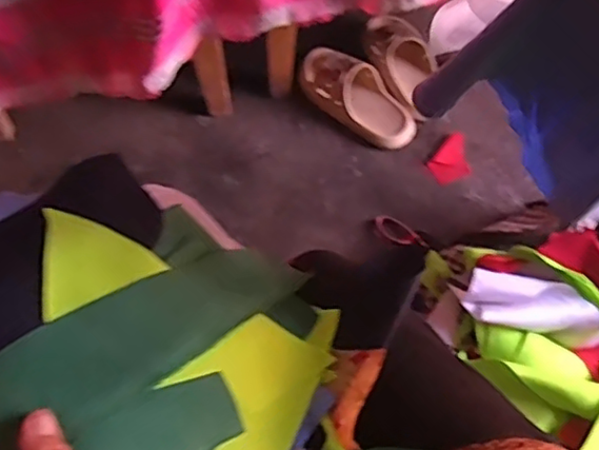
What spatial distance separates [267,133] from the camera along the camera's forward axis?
1.040 metres

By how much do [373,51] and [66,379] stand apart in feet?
2.769

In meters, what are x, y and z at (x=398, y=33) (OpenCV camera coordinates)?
(0.165, -0.319, 1.061)

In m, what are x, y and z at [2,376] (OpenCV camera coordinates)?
(-0.161, 0.082, 0.358)

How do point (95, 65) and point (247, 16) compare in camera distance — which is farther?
point (95, 65)

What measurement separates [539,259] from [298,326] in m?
0.436

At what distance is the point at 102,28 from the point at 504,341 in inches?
24.59

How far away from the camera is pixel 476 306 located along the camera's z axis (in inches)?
29.81

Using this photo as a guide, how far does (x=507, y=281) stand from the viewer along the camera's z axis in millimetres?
752

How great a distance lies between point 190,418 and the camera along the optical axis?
0.373m

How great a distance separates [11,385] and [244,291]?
0.144m

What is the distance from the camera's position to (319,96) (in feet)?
3.429

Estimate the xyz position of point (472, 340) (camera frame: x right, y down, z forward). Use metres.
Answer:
(0.211, 0.142, 0.778)

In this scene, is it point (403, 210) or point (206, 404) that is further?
point (403, 210)

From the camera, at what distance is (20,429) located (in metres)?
0.339

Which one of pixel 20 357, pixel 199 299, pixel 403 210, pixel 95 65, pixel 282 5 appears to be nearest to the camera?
pixel 20 357

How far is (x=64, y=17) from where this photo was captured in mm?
807

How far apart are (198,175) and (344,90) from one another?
266mm

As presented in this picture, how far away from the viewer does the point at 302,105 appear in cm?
107.4

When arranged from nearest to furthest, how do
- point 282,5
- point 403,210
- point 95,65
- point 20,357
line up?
point 20,357 < point 282,5 < point 95,65 < point 403,210

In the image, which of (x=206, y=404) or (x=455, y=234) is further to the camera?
(x=455, y=234)

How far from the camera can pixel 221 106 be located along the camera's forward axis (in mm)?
1021

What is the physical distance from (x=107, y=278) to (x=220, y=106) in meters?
0.655
